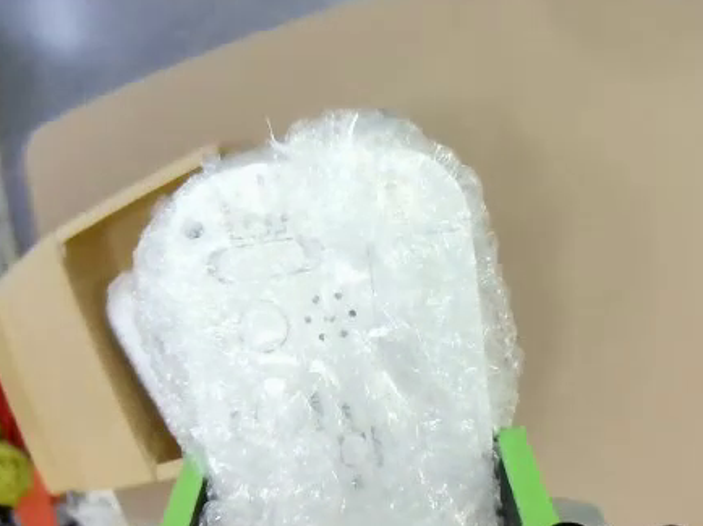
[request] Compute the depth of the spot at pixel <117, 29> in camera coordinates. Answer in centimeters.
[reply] about 151.2 centimeters
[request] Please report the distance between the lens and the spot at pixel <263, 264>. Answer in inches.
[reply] about 4.7 inches
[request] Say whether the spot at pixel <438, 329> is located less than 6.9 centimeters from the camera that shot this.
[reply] no
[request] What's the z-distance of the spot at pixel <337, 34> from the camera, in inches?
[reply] about 20.1 inches
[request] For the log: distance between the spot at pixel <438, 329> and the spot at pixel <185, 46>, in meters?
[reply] about 1.555 meters
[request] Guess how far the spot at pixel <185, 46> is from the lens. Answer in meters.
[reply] about 1.477 meters
